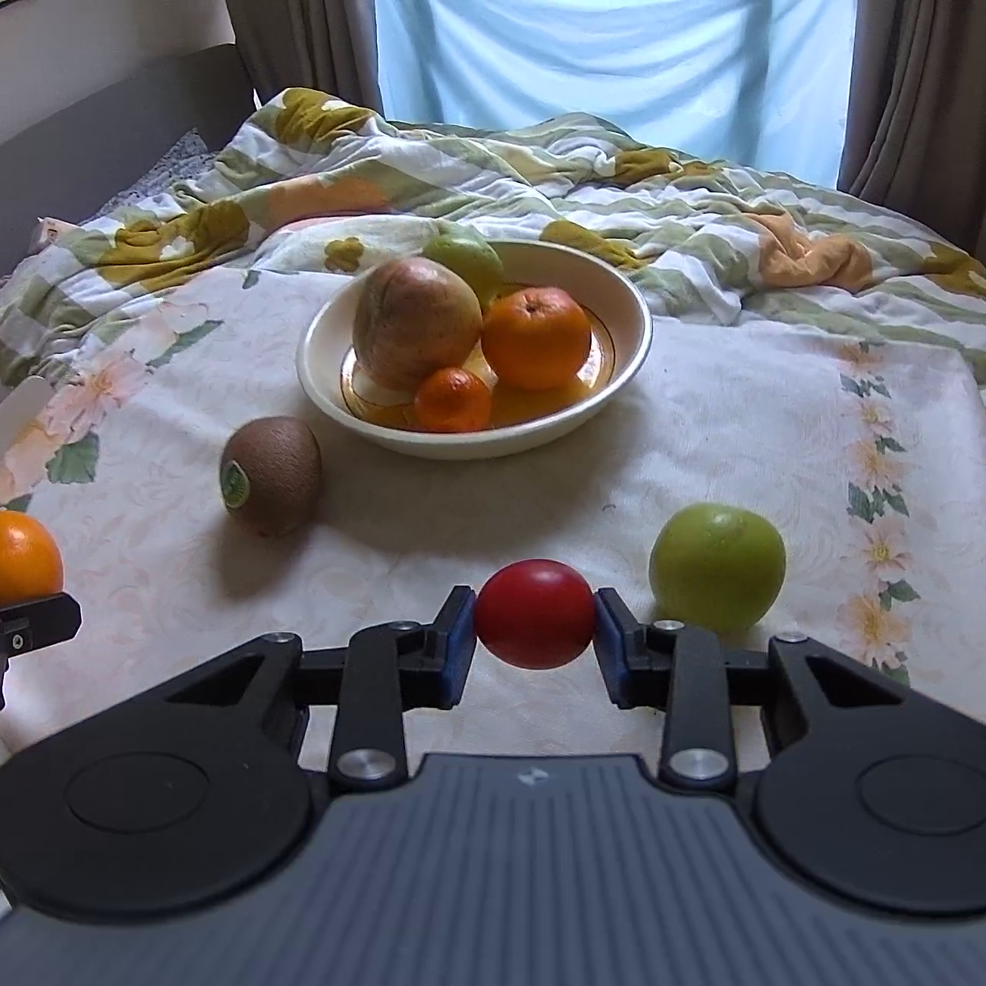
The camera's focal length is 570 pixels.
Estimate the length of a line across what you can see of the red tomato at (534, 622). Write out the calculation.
Physical span ≈ 2.6 cm
Edges: (534, 560), (534, 669)
Apparent span = 669 − 560 = 109 px
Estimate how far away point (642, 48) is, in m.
1.129
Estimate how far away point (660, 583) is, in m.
0.205
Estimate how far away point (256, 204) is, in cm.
88.3
